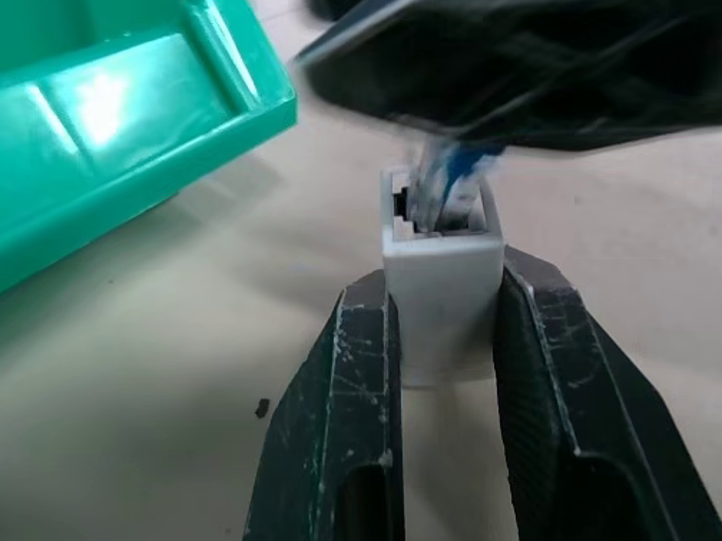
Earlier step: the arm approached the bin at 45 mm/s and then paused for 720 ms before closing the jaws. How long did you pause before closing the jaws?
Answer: 720 ms
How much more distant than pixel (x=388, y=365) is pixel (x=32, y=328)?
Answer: 1.7 inches
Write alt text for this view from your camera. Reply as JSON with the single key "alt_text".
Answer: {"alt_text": "Dark, scratched gripper jaws hold a white hollow piece above a pale surface, with a green bin at the upper left."}
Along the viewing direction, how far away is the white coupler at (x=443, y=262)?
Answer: 3.2 inches
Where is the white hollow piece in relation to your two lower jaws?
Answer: Between them
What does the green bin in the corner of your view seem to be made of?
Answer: It seems to be made of shiny, hard plastic.
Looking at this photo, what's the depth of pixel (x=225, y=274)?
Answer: 4.8 inches
